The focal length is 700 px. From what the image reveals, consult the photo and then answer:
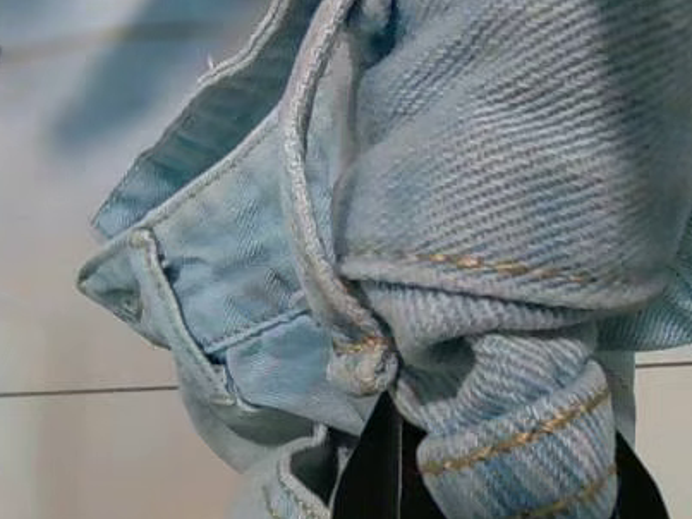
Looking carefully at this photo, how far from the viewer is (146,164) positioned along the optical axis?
0.464 feet

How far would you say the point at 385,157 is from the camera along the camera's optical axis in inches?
2.70

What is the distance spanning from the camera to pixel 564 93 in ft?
0.197

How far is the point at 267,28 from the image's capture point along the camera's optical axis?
0.362 ft

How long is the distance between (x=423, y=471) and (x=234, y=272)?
2.91 inches

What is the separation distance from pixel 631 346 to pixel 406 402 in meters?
0.037

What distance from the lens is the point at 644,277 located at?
0.213 ft

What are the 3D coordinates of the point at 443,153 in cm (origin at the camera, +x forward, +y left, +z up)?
(6.3, -0.9, 1.0)

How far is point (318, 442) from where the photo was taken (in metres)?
0.127

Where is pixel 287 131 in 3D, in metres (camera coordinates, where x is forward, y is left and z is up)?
(0.073, 0.006, 0.013)

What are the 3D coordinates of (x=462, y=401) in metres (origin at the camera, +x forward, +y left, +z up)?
(0.063, -0.011, -0.013)

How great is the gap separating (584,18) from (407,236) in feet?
0.081

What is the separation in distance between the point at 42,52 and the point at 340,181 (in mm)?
886

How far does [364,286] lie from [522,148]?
20 mm

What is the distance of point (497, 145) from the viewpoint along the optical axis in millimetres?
61

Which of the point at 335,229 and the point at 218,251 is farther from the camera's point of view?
the point at 218,251

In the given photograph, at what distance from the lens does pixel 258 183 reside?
125 mm

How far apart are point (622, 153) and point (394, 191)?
0.070 feet

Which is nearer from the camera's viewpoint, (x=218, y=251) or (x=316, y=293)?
(x=316, y=293)

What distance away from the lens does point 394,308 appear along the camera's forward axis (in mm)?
64

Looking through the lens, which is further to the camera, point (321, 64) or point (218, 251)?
point (218, 251)
